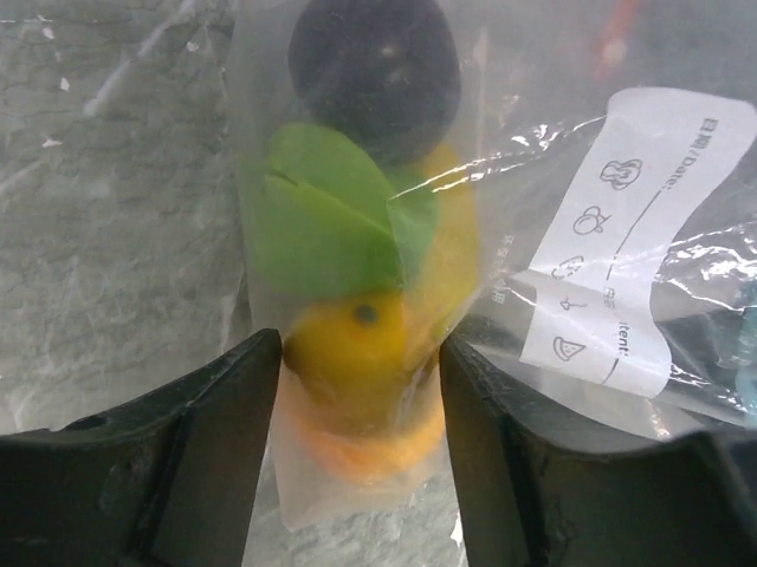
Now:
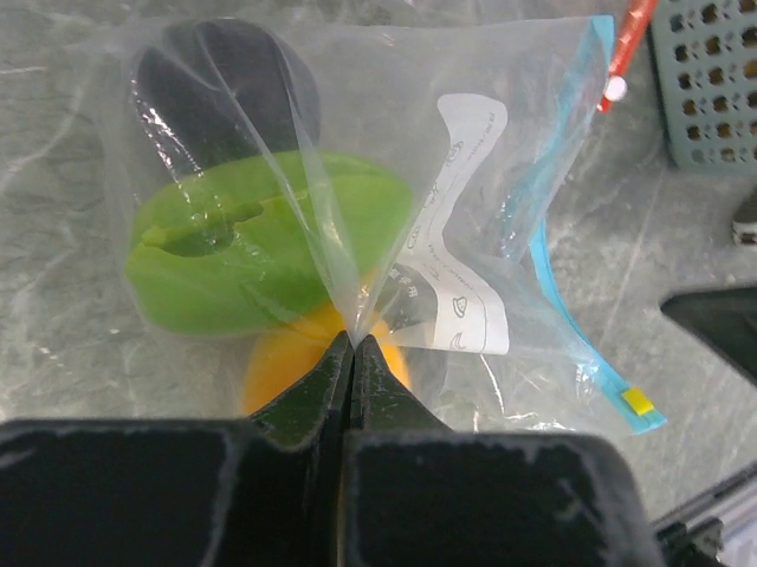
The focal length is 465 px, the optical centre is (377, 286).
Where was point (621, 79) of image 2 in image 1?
[620, 41]
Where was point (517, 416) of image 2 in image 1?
hidden
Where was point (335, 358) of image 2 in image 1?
on the gripper
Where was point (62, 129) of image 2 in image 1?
out of view
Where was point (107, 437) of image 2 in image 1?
on the gripper
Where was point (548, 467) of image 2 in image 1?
on the gripper
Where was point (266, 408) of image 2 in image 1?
on the gripper
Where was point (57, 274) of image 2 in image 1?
out of view
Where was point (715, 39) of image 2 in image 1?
out of view
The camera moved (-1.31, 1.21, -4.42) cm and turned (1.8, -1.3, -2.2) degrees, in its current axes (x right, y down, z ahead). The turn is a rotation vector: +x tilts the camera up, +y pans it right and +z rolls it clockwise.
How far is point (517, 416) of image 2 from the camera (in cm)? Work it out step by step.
Match in image 1: hidden, so can't triangulate
Depth ≈ 36.1 cm
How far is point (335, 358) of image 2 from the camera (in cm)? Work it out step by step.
Match in image 1: it moves with the camera, so can't triangulate
Depth ≈ 11.5 cm
